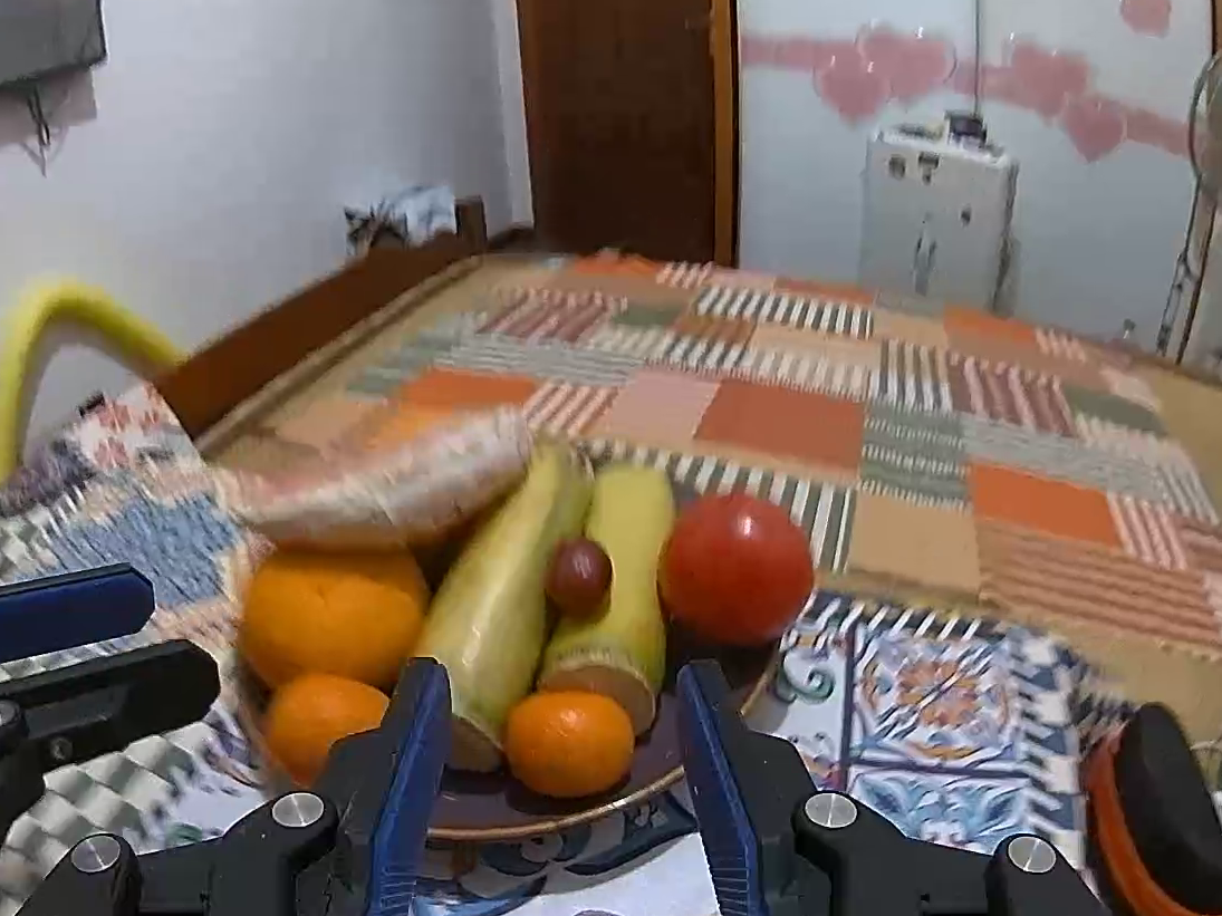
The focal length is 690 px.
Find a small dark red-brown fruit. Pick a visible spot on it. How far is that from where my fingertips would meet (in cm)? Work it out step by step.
Where the fingertips would meet: pixel (562, 705), depth ≈ 12.9 cm
Small dark red-brown fruit: pixel (579, 571), depth ≈ 19.8 cm
Forward = object depth − fingertip depth = 19.8 − 12.9 = 6.9 cm
Right of the fingertips ≈ 0.5 cm
Down from the fingertips ≈ -2.0 cm
Total distance = √(forward² + right² + down²) = √(6.9² + 0.5² + (-2.0)²) = 7.2 cm
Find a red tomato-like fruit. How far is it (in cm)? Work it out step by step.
Position in the image: (734, 576)
Opposite edges: (668, 539), (806, 599)
Size in the image = √((806 − 668)² + (599 − 539)²) = 150 px
Physical size ≈ 4.6 cm
Depth = focal length × physical size / size in the image = 690 × 4.6 / 150 = 21.2 cm
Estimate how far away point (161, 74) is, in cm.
110.3
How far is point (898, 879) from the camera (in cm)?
6.2
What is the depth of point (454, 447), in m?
0.207
